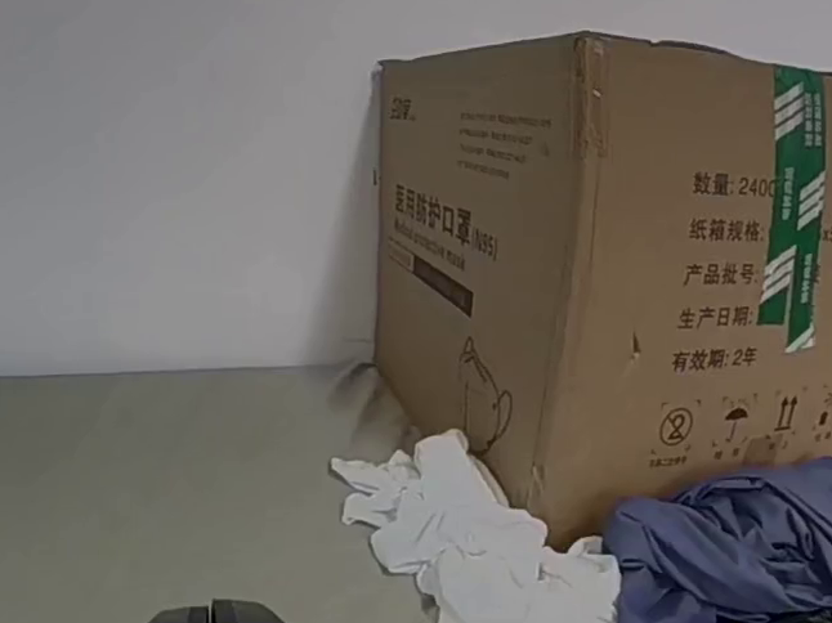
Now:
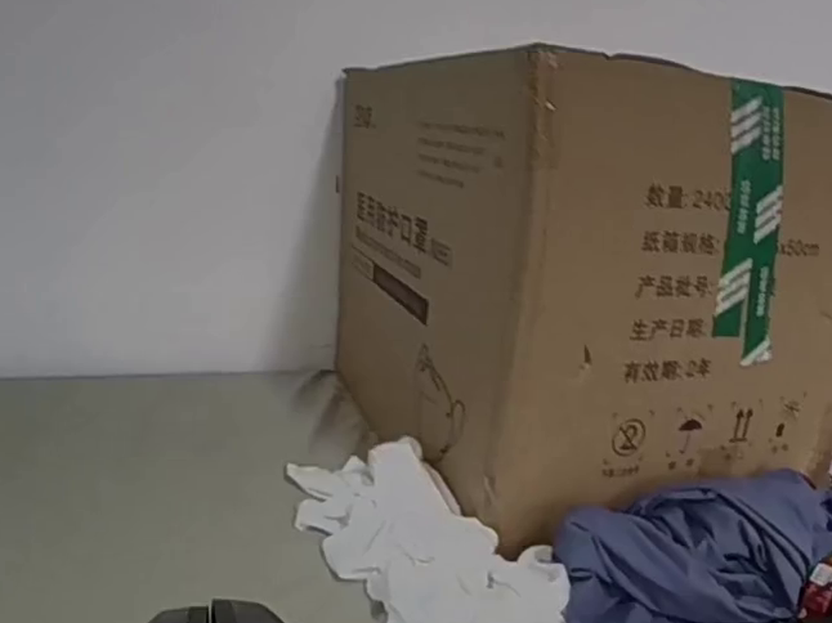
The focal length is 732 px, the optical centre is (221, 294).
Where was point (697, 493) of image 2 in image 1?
[744, 482]
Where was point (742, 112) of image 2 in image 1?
[784, 98]
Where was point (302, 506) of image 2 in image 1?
[348, 500]
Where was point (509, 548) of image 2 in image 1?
[559, 540]
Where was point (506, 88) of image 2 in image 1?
[552, 76]
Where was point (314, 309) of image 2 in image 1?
[353, 303]
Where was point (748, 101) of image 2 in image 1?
[790, 87]
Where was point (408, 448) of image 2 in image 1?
[455, 441]
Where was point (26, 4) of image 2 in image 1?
[58, 0]
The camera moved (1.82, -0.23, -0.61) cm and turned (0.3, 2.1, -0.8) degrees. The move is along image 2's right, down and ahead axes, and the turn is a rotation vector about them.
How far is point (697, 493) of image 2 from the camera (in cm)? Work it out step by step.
In image 1: (744, 482)
Lens distortion: too large to triangulate
Depth by eye: about 58.9 cm
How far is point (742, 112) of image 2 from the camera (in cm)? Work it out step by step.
In image 1: (784, 98)
Lens distortion: too large to triangulate
Depth by eye: about 56.5 cm
